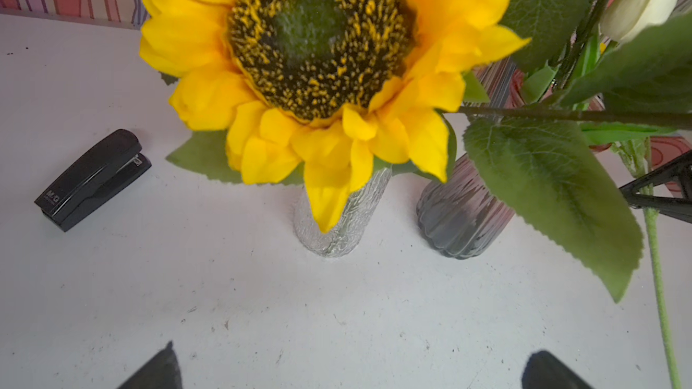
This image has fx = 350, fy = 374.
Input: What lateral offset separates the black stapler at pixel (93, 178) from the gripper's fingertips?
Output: 0.247 metres left
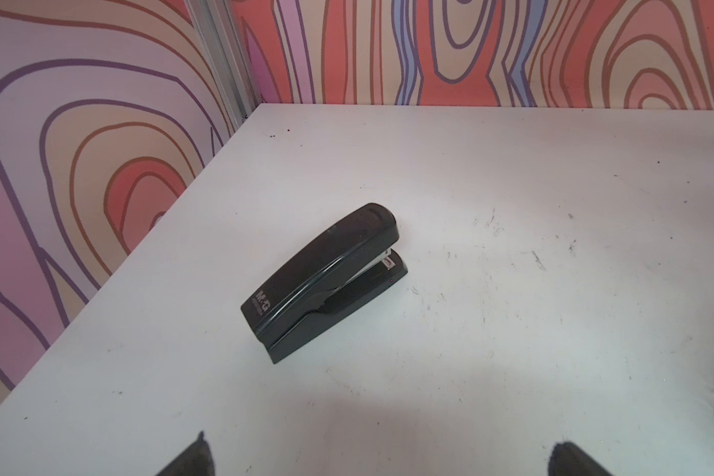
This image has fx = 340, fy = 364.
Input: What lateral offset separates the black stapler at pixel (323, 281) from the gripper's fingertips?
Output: 0.030 metres left
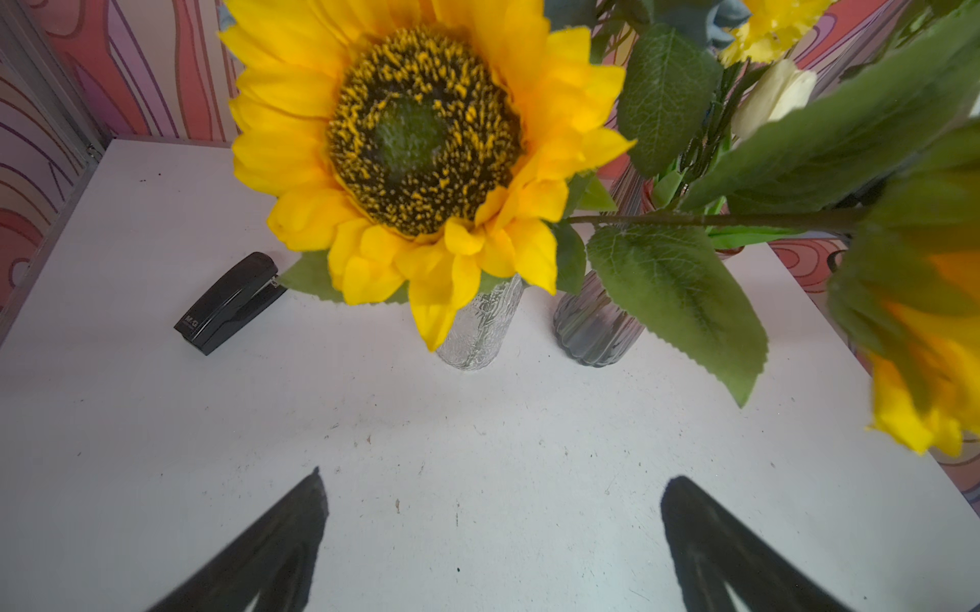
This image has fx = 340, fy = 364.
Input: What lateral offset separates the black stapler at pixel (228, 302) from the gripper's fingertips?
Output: 0.257 metres left
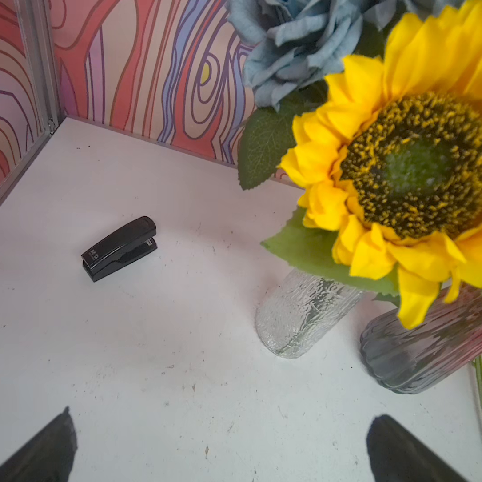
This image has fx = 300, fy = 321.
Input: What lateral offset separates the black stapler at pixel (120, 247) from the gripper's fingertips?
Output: 0.127 metres left
